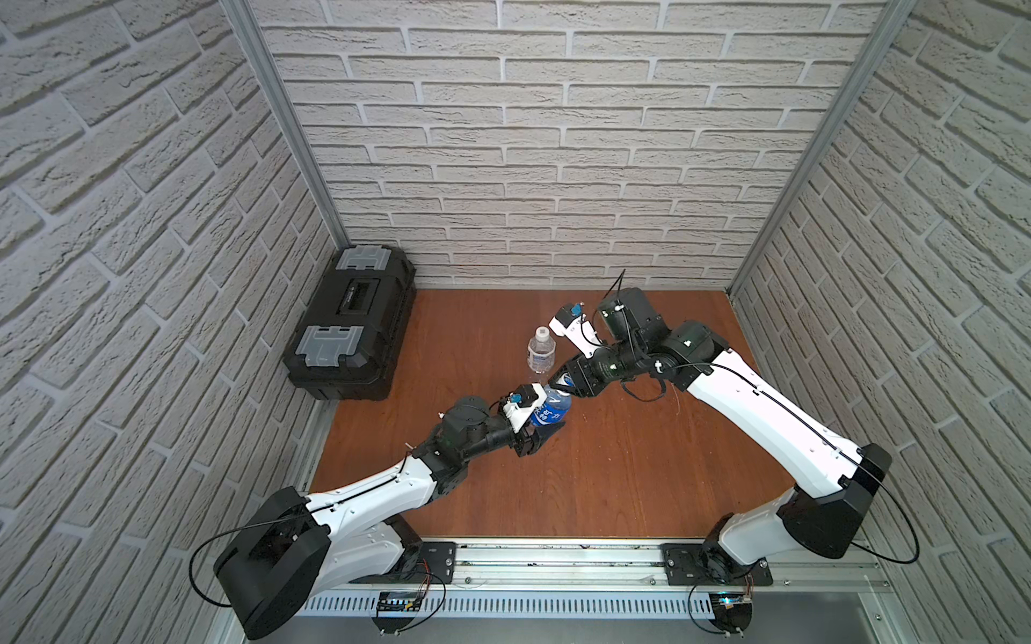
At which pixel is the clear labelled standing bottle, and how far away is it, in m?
(542, 352), 0.871 m
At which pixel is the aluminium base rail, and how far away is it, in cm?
(529, 577), 74.0 cm
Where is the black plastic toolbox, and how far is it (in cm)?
(347, 343), 87.0 cm
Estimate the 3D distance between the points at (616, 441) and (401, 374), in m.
0.58
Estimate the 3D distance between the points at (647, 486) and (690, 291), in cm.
65.8
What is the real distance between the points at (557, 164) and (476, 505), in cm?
81.2
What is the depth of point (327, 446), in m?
0.91
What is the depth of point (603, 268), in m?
1.21
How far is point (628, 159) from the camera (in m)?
0.95
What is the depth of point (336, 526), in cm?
44.9
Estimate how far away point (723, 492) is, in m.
0.85
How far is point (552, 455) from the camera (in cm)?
89.8
